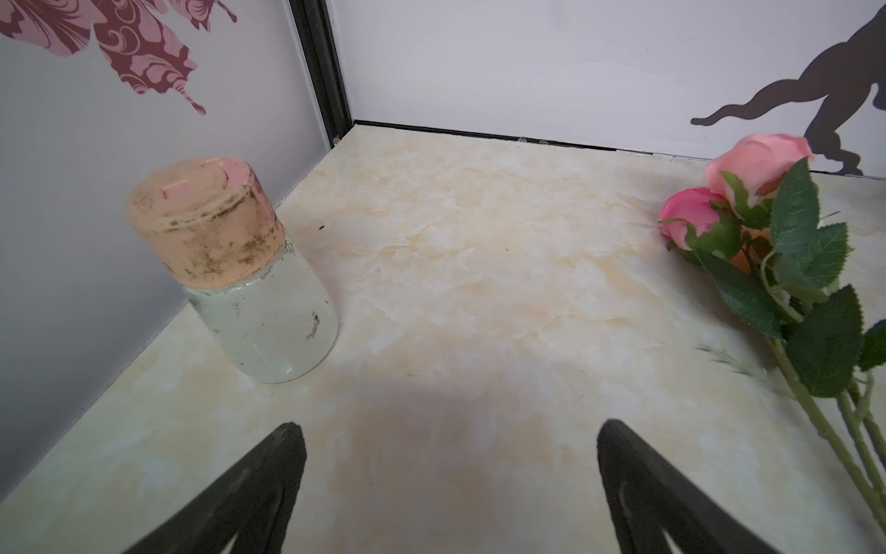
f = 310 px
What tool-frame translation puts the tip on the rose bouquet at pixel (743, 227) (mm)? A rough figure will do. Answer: right by 213 mm, then up by 11 mm, then forward by 147 mm
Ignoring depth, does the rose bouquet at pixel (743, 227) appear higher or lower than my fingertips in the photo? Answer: higher
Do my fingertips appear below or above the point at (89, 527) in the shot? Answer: above
